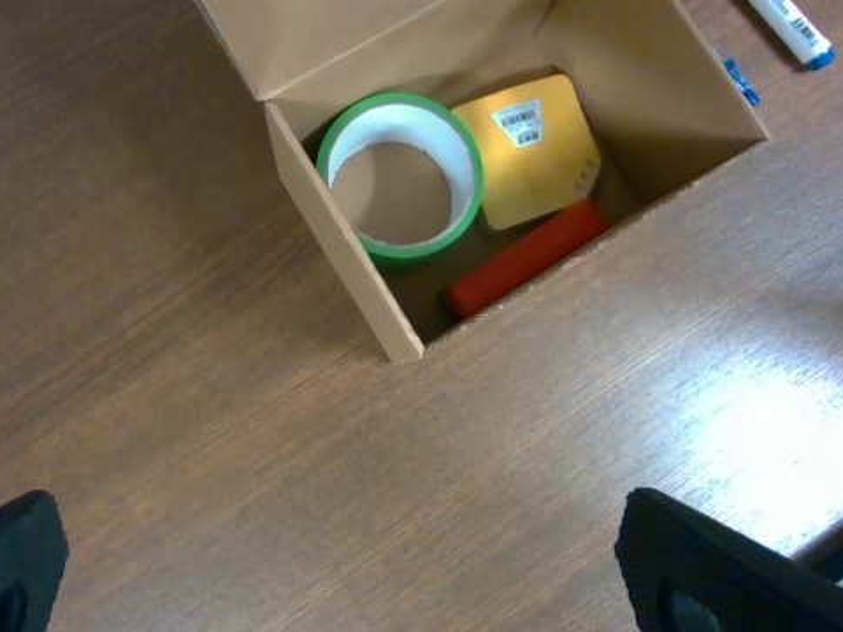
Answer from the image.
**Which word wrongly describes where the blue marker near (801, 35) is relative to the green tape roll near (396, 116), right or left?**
left

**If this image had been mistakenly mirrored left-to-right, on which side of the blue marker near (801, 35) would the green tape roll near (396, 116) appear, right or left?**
right

